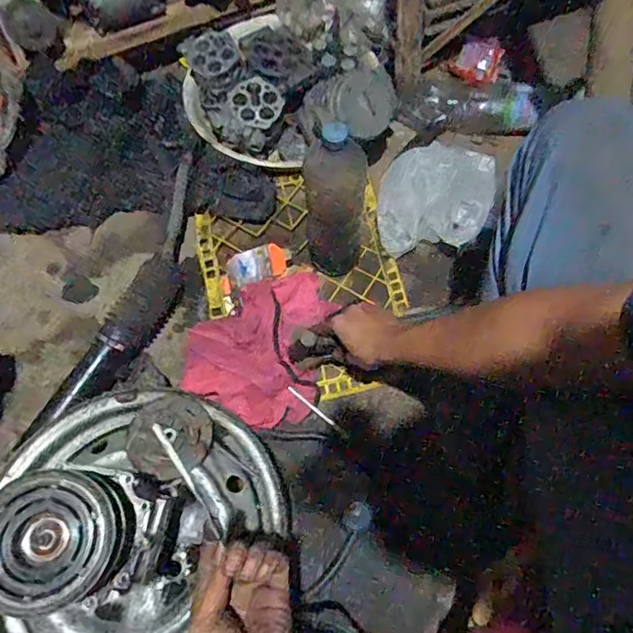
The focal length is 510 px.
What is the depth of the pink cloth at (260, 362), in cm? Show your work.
Endpoints: (181, 388), (339, 306)
Real size ≈ 28.1 cm
Size in the image = √((339 − 181)² + (388 − 306)²) = 178 px
Depth = focal length × real size ÷ size in the image = 510 × 28.1 ÷ 178 = 80.5 cm
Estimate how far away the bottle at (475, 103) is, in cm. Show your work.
Endpoints: (398, 105), (539, 112)
Real size ≈ 27.4 cm
Size in the image = √((539 − 398)² + (112 − 105)²) = 141 px
Depth = focal length × real size ÷ size in the image = 510 × 27.4 ÷ 141 = 99.1 cm
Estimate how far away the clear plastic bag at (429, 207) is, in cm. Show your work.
Endpoints: (377, 201), (494, 201)
Real size ≈ 20.6 cm
Size in the image = 494 − 377 = 117 px
Depth = focal length × real size ÷ size in the image = 510 × 20.6 ÷ 117 = 89.8 cm
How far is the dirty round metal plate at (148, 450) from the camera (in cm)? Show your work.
Endpoints: (169, 391), (169, 481)
Real size ≈ 11.3 cm
Size in the image = 481 − 391 = 90 px
Depth = focal length × real size ÷ size in the image = 510 × 11.3 ÷ 90 = 64.0 cm
